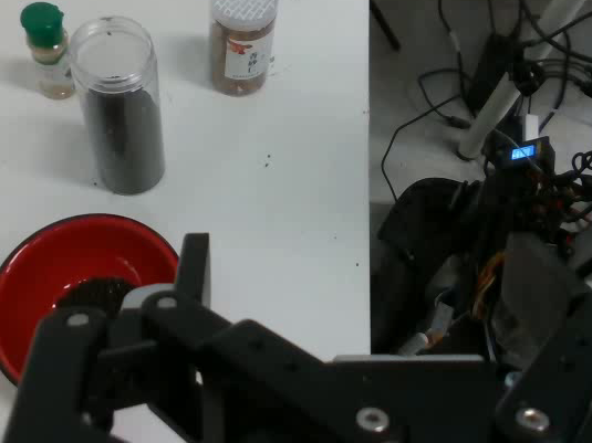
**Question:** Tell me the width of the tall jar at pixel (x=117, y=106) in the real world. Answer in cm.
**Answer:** 6.0 cm

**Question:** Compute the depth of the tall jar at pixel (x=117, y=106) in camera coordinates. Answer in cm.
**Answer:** 51.1 cm

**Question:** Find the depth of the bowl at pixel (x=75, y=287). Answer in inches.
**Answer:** 22.8 in

